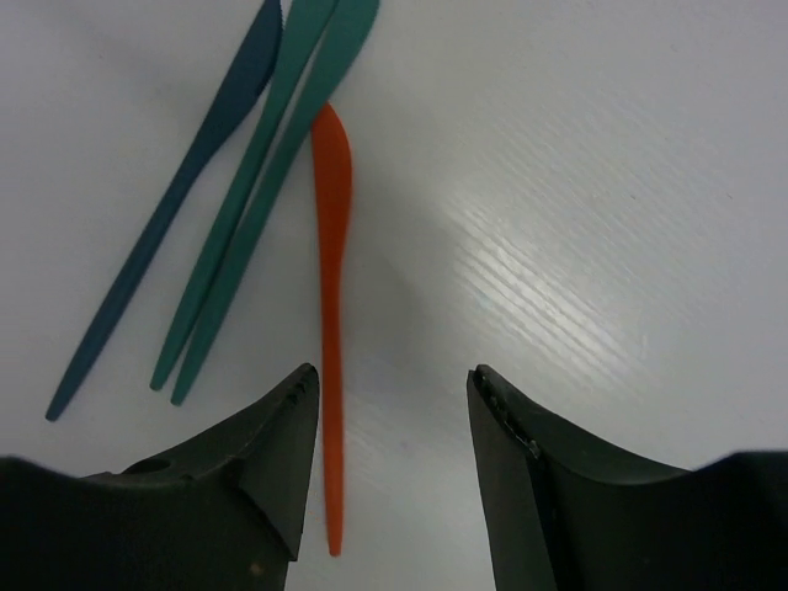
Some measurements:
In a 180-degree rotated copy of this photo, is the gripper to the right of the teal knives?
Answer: no
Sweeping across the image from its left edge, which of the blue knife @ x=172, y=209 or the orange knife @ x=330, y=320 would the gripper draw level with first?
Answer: the blue knife
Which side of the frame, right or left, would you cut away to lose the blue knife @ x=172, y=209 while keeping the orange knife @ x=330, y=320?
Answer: left
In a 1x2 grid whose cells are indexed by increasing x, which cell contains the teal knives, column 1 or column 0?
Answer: column 0
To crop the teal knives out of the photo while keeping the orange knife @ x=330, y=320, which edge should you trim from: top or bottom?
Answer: top
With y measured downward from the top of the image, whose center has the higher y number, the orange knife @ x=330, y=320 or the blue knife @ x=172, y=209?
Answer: the orange knife
